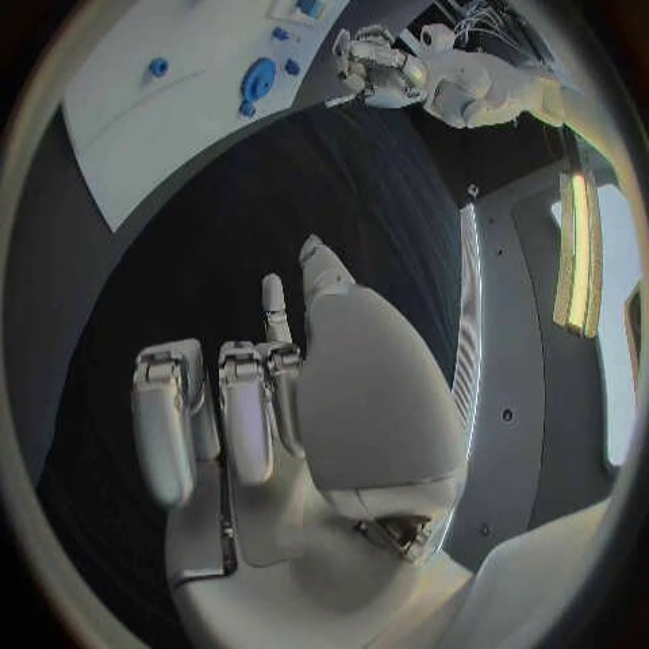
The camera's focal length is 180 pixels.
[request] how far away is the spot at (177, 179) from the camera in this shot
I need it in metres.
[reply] 0.191 meters
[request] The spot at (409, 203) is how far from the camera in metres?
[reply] 1.067 meters
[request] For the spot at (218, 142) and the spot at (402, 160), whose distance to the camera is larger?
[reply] The spot at (402, 160)
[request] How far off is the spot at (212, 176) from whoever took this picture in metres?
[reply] 0.258 meters
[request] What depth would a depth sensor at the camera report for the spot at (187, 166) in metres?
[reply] 0.192 meters
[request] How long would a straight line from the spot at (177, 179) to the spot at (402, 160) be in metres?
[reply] 1.582 meters
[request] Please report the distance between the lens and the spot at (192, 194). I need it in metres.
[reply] 0.233 meters
